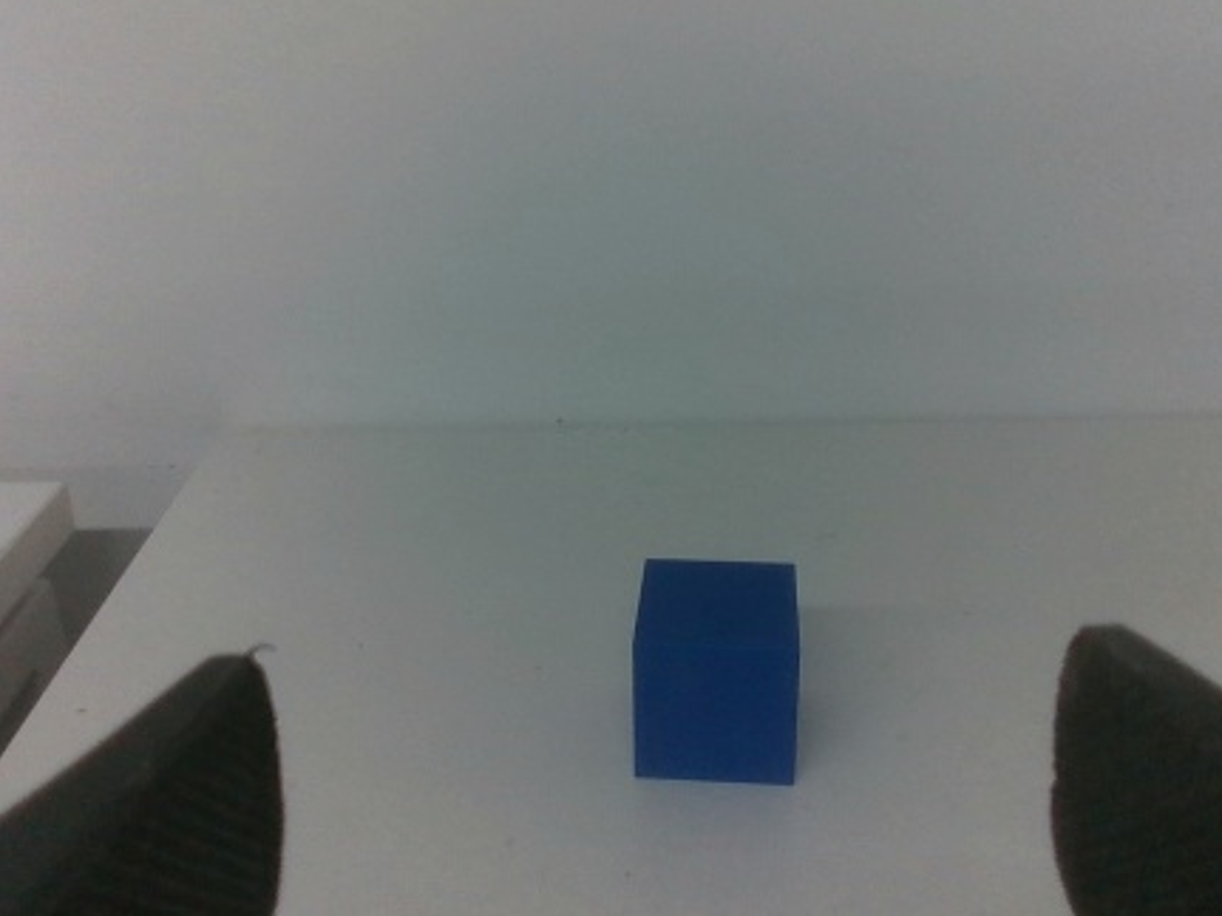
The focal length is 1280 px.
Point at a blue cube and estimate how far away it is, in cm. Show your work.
Location: (715, 673)
Opposite edges: (713, 780), (720, 561)
Size in the image = √((720 - 713)² + (780 - 561)²) = 219 px
Real size ≈ 6.8 cm
Distance = focal length · real size / size in the image = 1280 · 6.8 / 219 = 39.7 cm
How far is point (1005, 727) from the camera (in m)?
0.428
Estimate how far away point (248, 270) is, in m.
0.617
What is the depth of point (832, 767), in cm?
41.2
